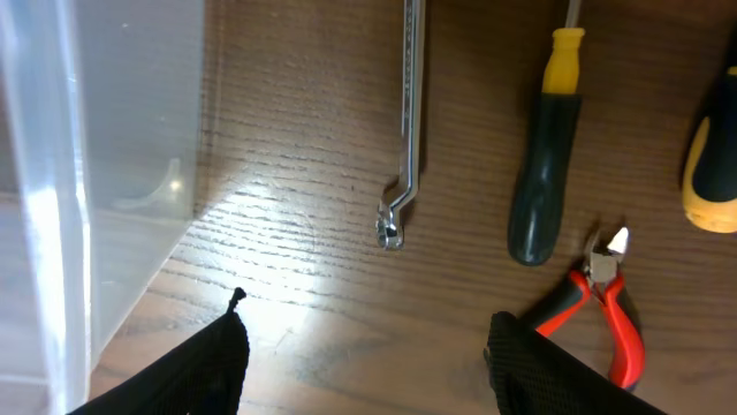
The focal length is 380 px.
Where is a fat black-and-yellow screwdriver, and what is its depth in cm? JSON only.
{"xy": [536, 213], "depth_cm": 16.0}
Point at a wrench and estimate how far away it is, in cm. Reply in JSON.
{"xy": [400, 195], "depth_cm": 17.2}
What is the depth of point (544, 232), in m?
0.16
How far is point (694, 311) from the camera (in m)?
0.20
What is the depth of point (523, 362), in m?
0.08
